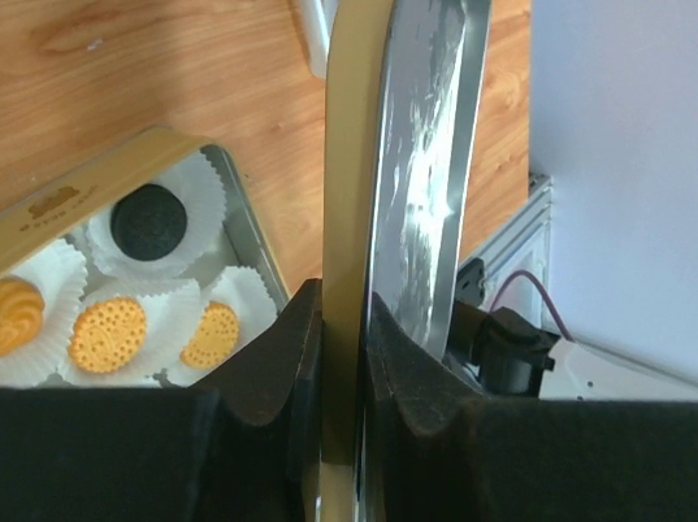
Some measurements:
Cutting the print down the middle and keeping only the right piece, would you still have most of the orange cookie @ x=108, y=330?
No.

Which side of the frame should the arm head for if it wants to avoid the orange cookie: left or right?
Right.

